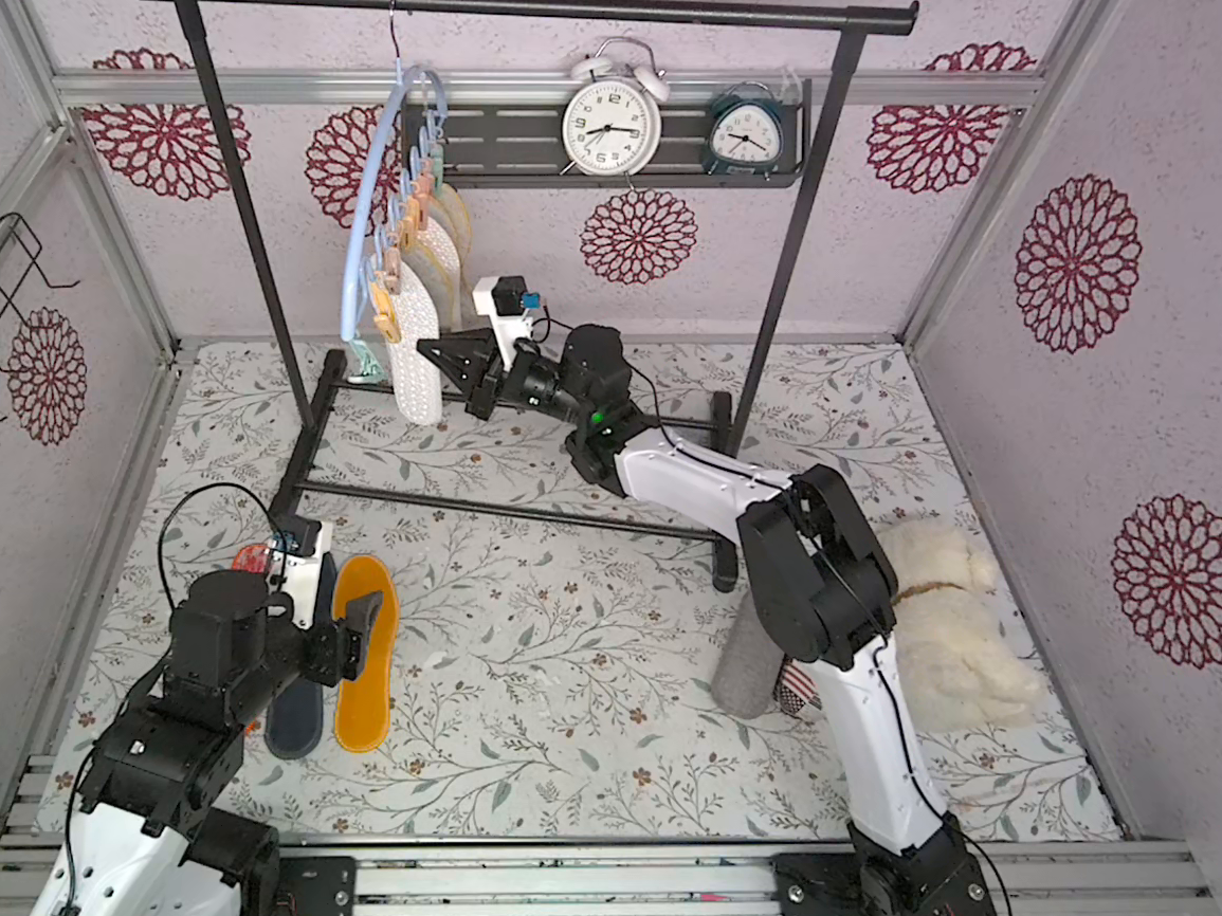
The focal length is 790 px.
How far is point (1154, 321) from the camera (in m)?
0.82
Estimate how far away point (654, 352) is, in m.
1.23
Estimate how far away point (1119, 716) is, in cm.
87.2
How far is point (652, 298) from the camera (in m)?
1.24
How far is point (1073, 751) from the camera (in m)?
0.85
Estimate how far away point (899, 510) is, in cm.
104.6
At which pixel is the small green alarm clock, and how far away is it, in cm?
(747, 136), 91.5 cm
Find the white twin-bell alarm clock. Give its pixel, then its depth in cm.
(612, 121), 89.3 cm
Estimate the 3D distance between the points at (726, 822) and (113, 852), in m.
0.58
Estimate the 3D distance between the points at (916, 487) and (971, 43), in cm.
55.4
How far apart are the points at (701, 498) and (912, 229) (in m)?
0.71
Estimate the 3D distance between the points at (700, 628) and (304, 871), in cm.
50.0
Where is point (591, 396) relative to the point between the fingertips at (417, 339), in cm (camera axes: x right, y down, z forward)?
17.8, 6.3, -7.7
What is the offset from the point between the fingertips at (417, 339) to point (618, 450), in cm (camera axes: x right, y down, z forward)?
20.2, 11.5, -9.0
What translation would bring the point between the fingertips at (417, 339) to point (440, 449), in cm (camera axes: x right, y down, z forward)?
0.4, 12.9, 26.3
